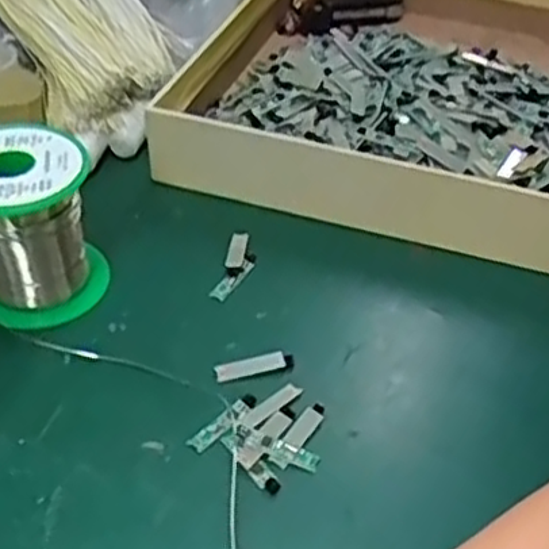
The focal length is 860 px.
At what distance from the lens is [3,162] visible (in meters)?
0.391

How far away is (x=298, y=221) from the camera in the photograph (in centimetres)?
47.8

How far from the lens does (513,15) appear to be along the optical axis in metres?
0.598

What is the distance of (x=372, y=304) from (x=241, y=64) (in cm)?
22.5

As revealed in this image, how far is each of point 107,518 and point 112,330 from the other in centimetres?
10.4

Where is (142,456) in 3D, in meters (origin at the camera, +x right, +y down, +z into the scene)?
(-0.055, 0.077, 0.360)

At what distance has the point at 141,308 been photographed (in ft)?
1.404

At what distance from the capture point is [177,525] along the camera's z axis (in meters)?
0.333

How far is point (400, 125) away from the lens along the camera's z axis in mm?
484

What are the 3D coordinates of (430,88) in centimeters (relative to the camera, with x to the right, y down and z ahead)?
(9.1, -10.7, 50.9)

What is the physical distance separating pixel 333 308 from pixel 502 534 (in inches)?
7.21

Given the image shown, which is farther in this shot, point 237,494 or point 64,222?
point 64,222

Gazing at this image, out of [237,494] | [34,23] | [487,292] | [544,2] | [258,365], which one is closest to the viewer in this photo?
[237,494]

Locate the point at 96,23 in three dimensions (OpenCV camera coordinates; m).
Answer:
(-0.101, -0.142, 0.521)

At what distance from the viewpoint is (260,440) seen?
1.179ft

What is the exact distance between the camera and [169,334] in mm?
415

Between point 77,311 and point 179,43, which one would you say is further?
point 179,43

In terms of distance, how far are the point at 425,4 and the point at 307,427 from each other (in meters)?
0.376

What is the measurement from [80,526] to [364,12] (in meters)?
0.423

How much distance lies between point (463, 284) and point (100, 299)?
7.25 inches

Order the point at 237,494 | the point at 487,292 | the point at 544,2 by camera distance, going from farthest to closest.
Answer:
the point at 544,2, the point at 487,292, the point at 237,494

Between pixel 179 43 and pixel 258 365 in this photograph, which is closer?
pixel 258 365

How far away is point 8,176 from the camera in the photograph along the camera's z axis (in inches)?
15.16
